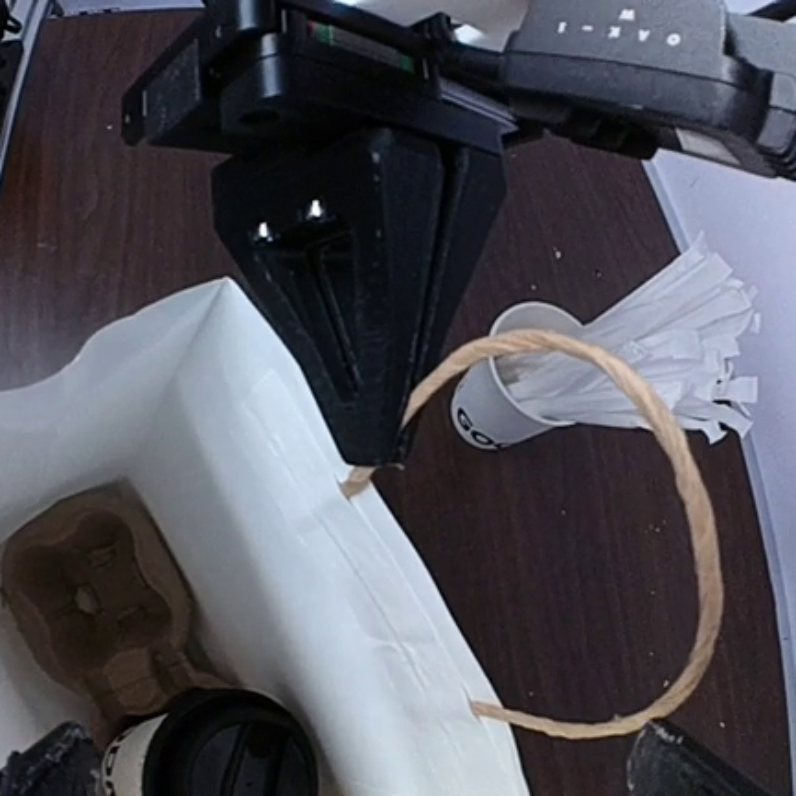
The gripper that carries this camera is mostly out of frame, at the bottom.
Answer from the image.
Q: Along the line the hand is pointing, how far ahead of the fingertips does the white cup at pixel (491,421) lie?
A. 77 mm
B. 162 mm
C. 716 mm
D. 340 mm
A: D
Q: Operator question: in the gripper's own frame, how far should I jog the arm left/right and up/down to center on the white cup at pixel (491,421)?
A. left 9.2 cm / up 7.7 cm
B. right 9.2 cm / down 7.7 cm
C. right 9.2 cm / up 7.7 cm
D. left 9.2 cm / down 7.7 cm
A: B
